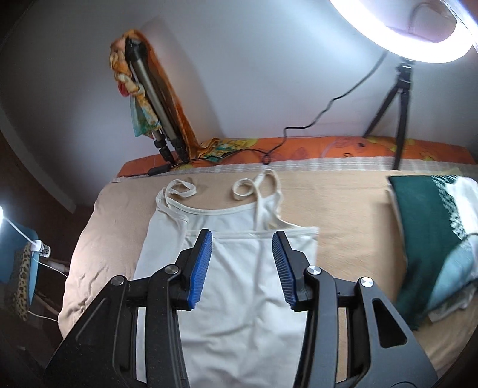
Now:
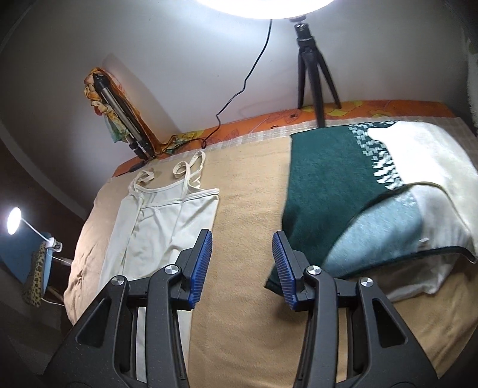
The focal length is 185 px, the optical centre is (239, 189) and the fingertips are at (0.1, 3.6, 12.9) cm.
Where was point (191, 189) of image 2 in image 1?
[278, 222]
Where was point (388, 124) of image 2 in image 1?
[453, 179]
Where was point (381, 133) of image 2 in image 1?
[452, 189]
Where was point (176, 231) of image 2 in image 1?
[264, 278]
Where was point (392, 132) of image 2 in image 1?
[456, 187]
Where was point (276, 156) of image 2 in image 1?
[363, 192]
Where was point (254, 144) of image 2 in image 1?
[336, 173]
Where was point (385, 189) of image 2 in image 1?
[457, 238]
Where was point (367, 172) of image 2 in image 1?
[447, 224]
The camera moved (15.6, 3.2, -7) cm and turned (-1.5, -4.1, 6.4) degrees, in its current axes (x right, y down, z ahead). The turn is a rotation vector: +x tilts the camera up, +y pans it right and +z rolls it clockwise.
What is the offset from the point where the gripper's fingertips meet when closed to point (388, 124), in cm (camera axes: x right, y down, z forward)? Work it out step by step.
In image 1: (453, 179)
Lens distortion: too large to triangulate
Estimated depth: about 18.5 cm
Right of the camera: about 21.0 cm
Down from the camera: about -9.2 cm
From the fingertips = (right, down, depth) - fingertips = (21.0, -9.2, 18.5) - (0.1, 3.6, 12.9) = (20.9, -12.8, 5.6) cm
Between the fingers? no
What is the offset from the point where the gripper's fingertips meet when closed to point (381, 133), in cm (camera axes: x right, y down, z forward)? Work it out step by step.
In image 1: (452, 189)
Lens distortion: too large to triangulate
Estimated depth: about 18.2 cm
Right of the camera: about 18.6 cm
Down from the camera: about -7.3 cm
From the fingertips = (right, down, depth) - fingertips = (18.6, -7.3, 18.2) - (0.1, 3.6, 12.9) = (18.5, -10.9, 5.3) cm
Between the fingers? no
